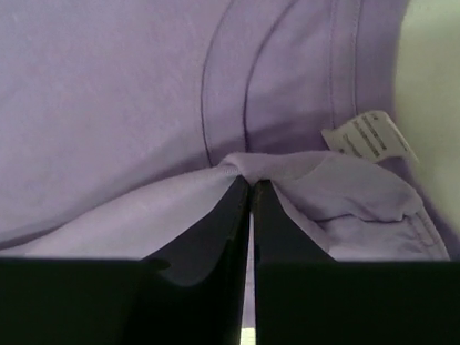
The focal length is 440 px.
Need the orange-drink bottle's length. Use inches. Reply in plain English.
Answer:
I can't tell, because I don't see any orange-drink bottle.
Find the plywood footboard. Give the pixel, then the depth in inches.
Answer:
I don't see the plywood footboard anywhere in the frame.
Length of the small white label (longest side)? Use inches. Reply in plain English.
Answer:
Roughly 1.4 inches at its longest.
